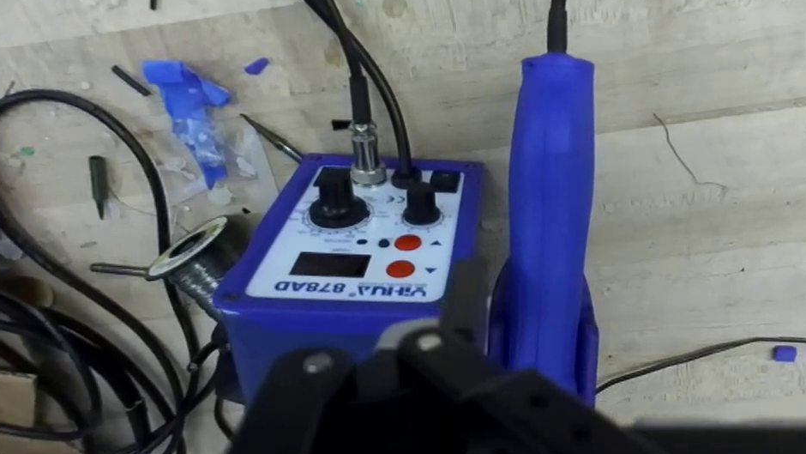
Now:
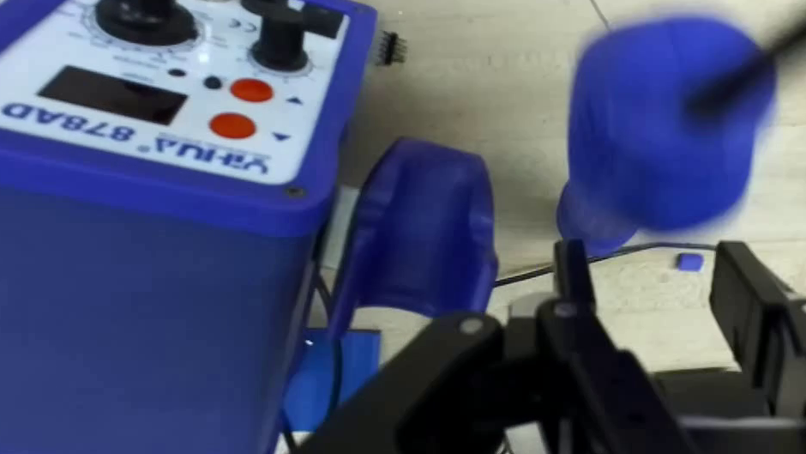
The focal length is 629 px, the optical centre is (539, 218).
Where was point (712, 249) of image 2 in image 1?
[805, 341]
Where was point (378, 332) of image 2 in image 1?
hidden
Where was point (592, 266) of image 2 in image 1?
[698, 361]
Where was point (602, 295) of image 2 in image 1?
[709, 386]
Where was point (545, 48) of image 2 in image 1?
[646, 195]
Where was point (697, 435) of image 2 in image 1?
on the gripper
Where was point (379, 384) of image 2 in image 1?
on the gripper
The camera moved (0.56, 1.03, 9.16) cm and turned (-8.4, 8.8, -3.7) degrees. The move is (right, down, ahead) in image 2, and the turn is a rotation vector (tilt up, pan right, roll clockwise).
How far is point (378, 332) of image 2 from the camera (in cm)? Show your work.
Match in image 1: hidden, so can't triangulate
Depth by eye: about 38.4 cm
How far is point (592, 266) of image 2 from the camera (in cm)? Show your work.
Match in image 1: (698, 361)
Lens distortion: small
With the camera's turn undone = (698, 361) rotated by (8.4, -8.8, 3.7) degrees = (590, 270)
Shift in y = 270 - 266 = 4 px, too small to triangulate
Depth by eye: about 38.0 cm
